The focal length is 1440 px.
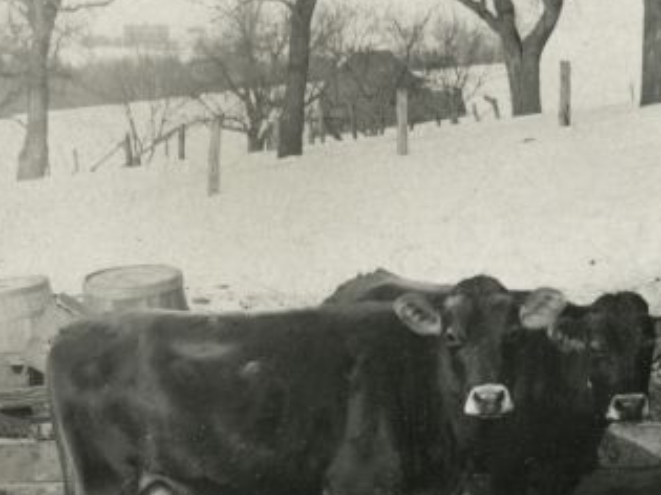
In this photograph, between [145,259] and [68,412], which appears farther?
[145,259]

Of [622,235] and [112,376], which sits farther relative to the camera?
[622,235]

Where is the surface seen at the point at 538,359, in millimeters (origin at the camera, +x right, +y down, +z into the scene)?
(1221, 660, 8380)

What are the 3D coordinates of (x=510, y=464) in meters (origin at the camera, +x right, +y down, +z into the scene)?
(1.03, 1.24, 8.12)

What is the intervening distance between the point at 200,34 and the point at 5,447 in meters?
53.1

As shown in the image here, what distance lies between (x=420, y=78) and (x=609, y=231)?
3509cm

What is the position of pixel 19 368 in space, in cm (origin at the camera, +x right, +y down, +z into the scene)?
(-238, 93, 1117)

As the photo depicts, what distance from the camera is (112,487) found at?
7.63m

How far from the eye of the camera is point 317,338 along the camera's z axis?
7577 mm

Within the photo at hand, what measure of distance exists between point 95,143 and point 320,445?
174 feet

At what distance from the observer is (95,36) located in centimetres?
5979

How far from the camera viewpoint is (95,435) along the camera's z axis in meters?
7.63

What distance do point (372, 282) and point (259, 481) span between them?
2514 mm

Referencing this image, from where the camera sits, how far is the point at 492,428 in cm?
797

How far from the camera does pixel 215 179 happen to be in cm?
2740

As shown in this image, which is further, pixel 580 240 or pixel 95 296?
pixel 580 240

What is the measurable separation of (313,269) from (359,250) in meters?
1.19

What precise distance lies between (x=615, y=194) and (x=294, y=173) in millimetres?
7156

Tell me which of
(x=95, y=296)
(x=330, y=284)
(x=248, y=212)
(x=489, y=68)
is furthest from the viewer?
(x=489, y=68)

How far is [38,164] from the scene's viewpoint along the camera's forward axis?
37.8m

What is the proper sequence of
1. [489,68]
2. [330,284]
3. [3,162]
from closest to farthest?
[330,284] < [3,162] < [489,68]

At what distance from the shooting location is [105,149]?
58303mm

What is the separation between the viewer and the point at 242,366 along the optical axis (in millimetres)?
7545
